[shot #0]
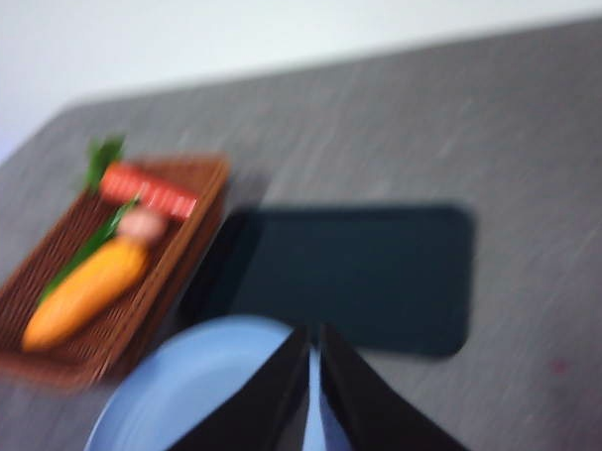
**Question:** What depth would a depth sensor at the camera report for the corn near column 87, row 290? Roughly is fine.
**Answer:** I'd say 45 cm.

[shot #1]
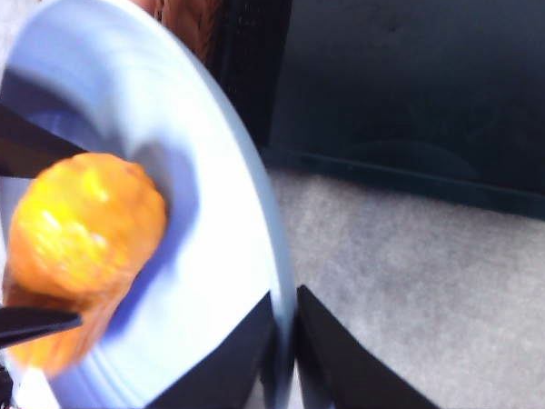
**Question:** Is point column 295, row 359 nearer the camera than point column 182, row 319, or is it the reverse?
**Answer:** Point column 295, row 359, by the look of it.

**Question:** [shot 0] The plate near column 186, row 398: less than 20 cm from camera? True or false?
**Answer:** false

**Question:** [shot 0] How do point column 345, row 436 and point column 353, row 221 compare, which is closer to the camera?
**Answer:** Point column 345, row 436 sits closer.

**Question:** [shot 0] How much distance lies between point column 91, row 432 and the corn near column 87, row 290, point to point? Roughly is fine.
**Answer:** Roughly 14 cm in a straight line.

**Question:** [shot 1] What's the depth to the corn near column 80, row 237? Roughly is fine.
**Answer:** Looks like 13 cm.

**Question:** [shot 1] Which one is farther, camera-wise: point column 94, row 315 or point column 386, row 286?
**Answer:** Point column 386, row 286 is further.

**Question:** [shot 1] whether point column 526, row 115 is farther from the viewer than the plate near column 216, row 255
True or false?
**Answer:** true

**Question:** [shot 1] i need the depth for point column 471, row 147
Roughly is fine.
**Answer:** Estimated at 19 cm.

